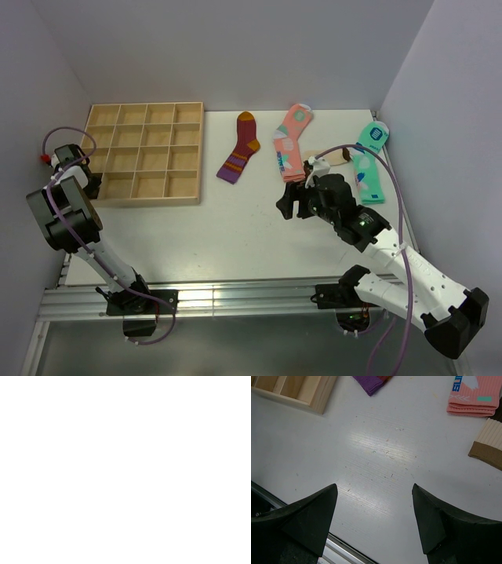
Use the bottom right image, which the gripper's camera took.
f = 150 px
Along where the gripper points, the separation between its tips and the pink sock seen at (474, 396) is 20.1 centimetres.
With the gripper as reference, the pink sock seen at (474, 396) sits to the right.
